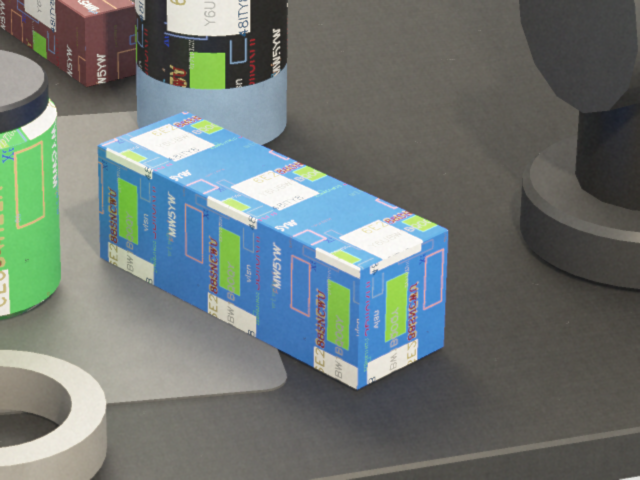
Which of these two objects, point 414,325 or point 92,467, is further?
point 414,325

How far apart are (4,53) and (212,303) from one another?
167 mm

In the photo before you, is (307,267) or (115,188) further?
(115,188)

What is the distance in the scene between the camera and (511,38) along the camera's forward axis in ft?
5.89

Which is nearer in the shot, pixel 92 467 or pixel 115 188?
pixel 92 467

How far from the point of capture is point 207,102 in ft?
5.32

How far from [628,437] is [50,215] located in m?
0.32

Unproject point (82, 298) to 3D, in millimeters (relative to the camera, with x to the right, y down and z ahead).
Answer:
(-123, 30, 1477)

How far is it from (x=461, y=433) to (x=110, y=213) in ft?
0.81

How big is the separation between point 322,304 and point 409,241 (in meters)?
0.05

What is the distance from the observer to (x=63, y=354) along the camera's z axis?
4.673 feet

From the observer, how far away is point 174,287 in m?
1.48

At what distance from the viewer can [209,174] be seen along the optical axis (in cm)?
145.6

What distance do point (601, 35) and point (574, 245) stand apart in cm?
11.9

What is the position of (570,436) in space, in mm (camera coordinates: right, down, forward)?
(120, 94, 1364)

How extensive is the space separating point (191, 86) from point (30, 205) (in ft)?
0.70

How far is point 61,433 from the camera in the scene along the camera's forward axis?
1.31 metres

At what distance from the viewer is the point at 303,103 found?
1.70m

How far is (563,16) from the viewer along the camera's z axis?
1.47 m

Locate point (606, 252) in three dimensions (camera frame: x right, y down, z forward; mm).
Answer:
(150, 7, 1487)

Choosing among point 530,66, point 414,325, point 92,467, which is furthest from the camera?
point 530,66

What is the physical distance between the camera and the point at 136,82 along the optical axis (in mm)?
1725

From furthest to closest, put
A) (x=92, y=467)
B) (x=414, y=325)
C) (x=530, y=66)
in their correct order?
(x=530, y=66), (x=414, y=325), (x=92, y=467)
